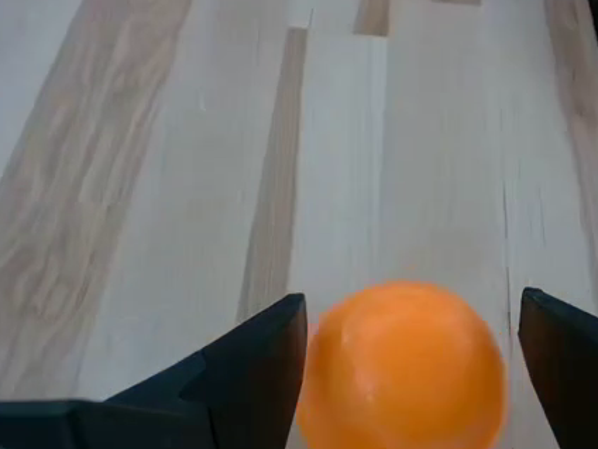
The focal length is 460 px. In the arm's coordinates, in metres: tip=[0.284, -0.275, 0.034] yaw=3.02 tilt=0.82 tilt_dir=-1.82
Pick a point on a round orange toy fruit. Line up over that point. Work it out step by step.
Round orange toy fruit: pixel (402, 403)
Going straight down, the gripper lands at: (410, 312)
Gap right in the picture: about -0.003 m
Gap up in the picture: about -0.020 m
Picture right, in the arm's axes = (cos(yaw), sin(yaw)) = (cos(3.02), sin(3.02)) = (-0.993, 0.121)
Picture up, in the arm's axes = (-sin(yaw), cos(yaw)) = (-0.121, -0.993)
Move = gap right * picture right + gap up * picture up = -0.003 * (-0.993, 0.121) + (-0.020) * (-0.121, -0.993) = (0.005, 0.019) m
New position = tip + move = (0.284, -0.275) + (0.005, 0.019) = (0.289, -0.256) m
Length of the move = sqrt(0.005^2 + 0.019^2) = 0.01965 m
Lined up already (within 0.02 m)? 0.01965 < 0.02, so yes
